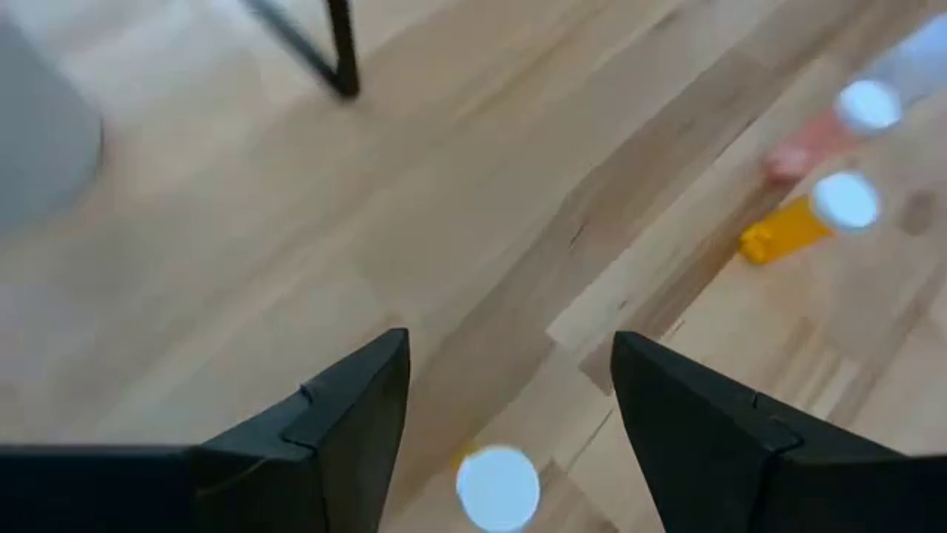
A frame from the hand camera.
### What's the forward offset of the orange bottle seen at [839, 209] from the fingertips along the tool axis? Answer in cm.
About 10.5 cm.

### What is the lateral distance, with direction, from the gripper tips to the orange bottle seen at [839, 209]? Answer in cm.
Right: 14.6 cm.

